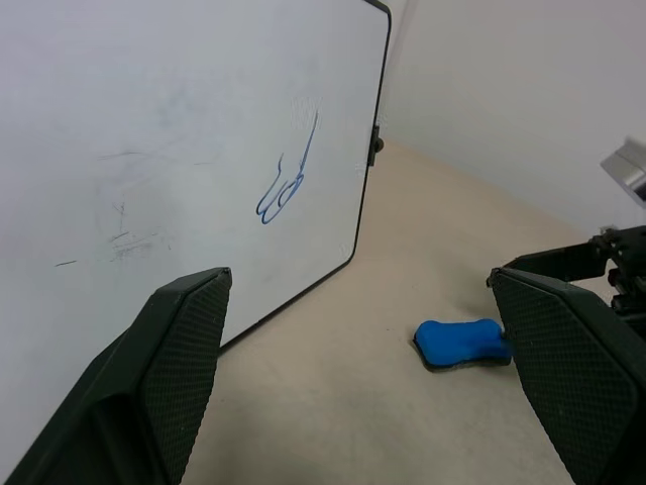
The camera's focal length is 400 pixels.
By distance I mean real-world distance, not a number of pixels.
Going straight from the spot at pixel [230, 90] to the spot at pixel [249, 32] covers 3 centimetres.
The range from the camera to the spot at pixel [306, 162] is 24 centimetres.
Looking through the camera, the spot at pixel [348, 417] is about 22 centimetres away.
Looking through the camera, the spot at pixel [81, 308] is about 14 centimetres away.
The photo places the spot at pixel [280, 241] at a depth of 24 centimetres.
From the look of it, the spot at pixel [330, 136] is 26 centimetres from the camera.
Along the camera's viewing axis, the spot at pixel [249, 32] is 17 centimetres out.
